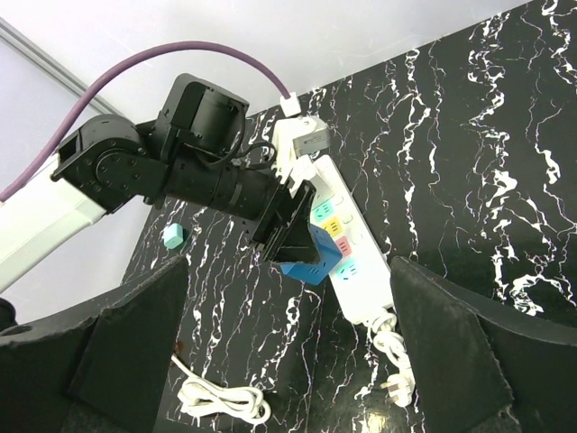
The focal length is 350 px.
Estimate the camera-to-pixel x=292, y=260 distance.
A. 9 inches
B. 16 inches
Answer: B
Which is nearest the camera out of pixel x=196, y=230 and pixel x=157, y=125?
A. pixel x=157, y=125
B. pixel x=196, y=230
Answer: A
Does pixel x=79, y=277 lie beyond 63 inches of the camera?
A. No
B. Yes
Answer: A
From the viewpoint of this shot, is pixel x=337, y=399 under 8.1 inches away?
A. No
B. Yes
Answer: A
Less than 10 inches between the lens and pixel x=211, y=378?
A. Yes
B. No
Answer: B
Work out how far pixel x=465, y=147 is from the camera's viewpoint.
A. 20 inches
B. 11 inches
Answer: A
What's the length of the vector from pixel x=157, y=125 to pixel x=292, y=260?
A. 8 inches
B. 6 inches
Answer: A
